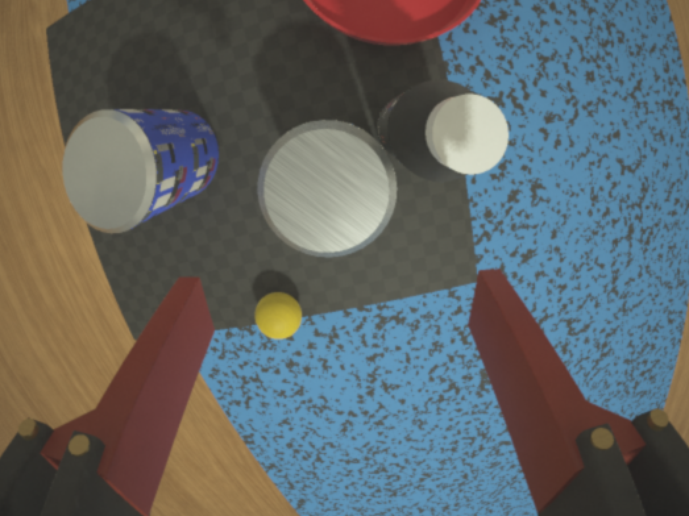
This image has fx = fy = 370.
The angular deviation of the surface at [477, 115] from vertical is 90 degrees.
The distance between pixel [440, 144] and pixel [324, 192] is 6 cm.
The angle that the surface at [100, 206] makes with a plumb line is 90 degrees.
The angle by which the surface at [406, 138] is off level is 68 degrees.
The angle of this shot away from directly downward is 21 degrees.
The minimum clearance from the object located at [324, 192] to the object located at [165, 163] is 6 cm.
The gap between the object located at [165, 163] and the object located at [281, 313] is 10 cm.
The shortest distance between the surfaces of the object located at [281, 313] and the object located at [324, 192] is 8 cm.
